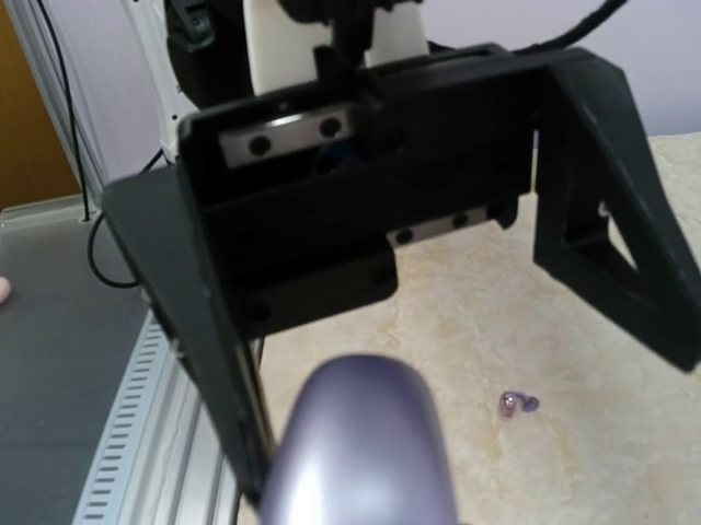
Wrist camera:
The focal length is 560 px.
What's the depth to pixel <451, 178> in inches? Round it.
6 inches
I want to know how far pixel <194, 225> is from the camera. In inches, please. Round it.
5 inches
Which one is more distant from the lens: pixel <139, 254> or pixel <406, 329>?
pixel <406, 329>
